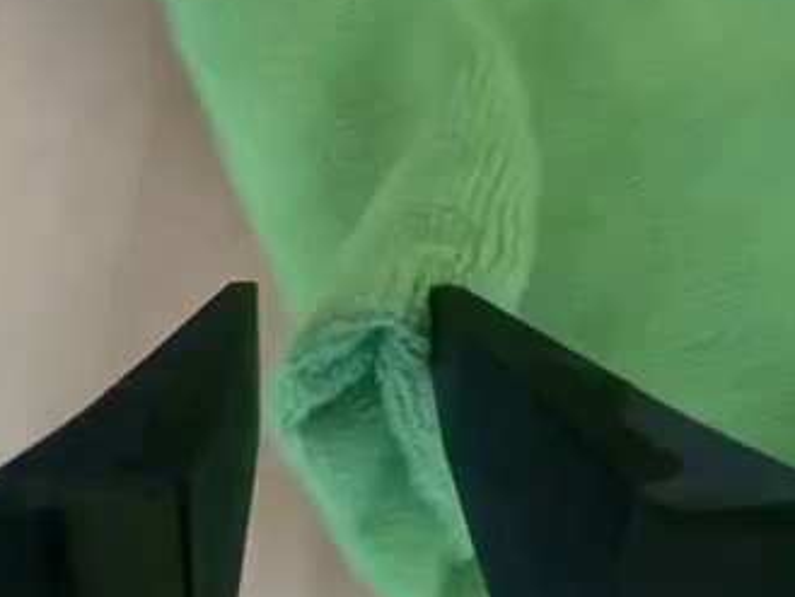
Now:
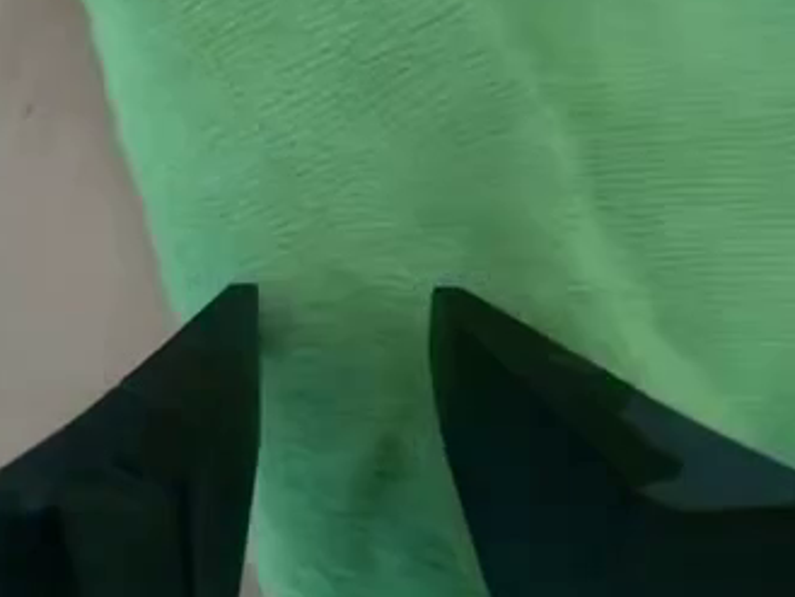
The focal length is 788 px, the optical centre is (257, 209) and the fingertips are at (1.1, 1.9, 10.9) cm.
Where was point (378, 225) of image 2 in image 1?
[401, 234]
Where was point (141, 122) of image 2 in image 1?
[247, 157]
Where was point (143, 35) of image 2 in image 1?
[237, 92]
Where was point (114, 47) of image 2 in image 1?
[219, 107]
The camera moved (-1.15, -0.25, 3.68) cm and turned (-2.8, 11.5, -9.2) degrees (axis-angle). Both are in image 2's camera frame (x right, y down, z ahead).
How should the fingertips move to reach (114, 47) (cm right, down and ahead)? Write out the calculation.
Same point in image 1: (219, 107)
Lens distortion: too large to triangulate
Depth ~ 12.5 cm
Right of the camera = (x - centre x) * depth / focal length = (114 - 257) * 12.5 / 788 = -2.3 cm
Down from the camera = (y - centre y) * depth / focal length = (47 - 209) * 12.5 / 788 = -2.6 cm
Offset = (right, down, depth) - fingertips = (-2.3, -2.6, 12.5) - (1.1, 1.9, 10.9) = (-3.4, -4.5, 1.6) cm
Would the fingertips close on that exact spot? no
